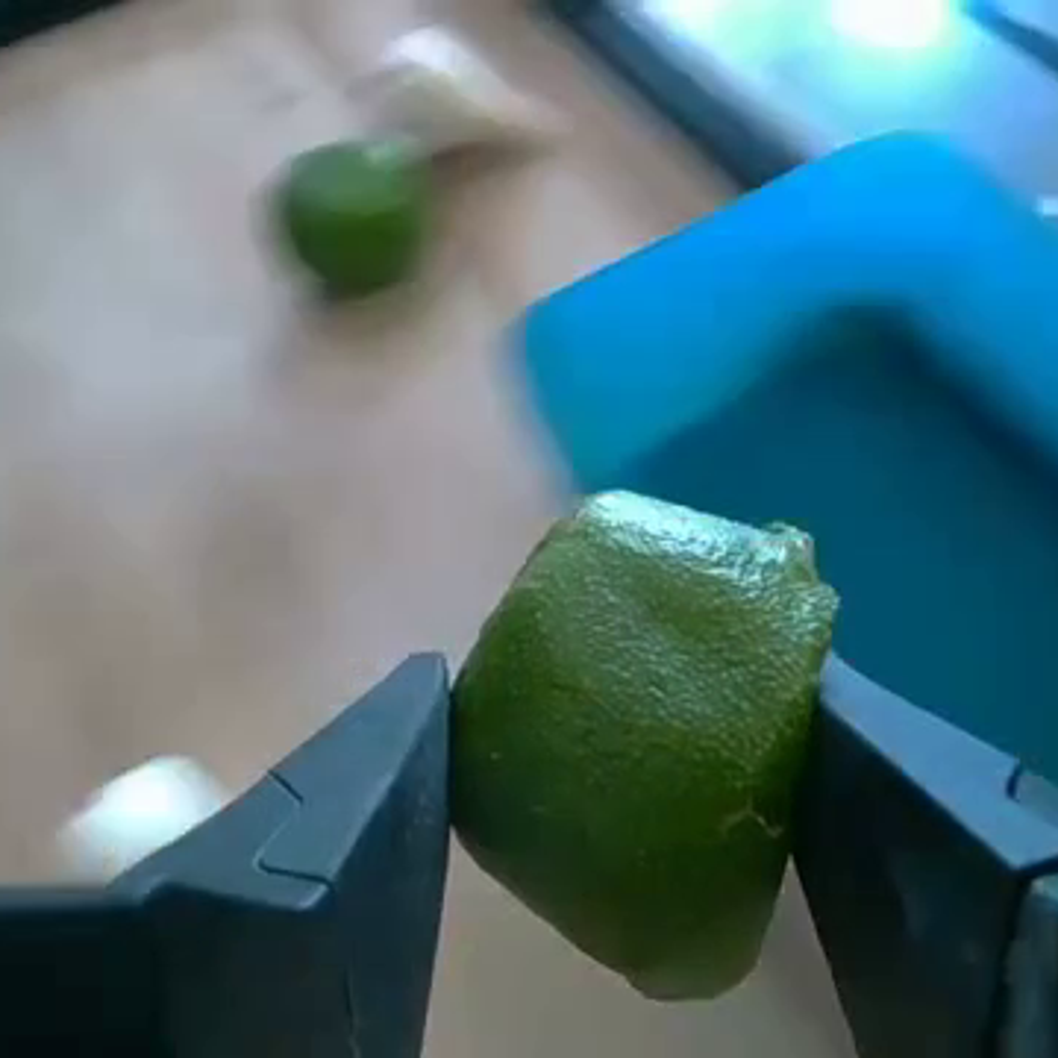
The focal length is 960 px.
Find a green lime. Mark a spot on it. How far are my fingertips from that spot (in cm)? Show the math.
Where the fingertips would meet: at (636, 693), depth ~ 10.9 cm
Green lime: at (639, 674), depth ~ 9.1 cm
Forward = object depth - fingertip depth = 9.1 - 10.9 = -1.8 cm
Right of the fingertips ~ -0.1 cm
Down from the fingertips ~ -0.5 cm
Distance = sqrt(forward**2 + right**2 + down**2) = sqrt((-1.8)**2 + (-0.1)**2 + (-0.5)**2) = 1.9 cm
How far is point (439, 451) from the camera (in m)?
0.28
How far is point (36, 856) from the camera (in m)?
0.23
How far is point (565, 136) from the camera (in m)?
0.35
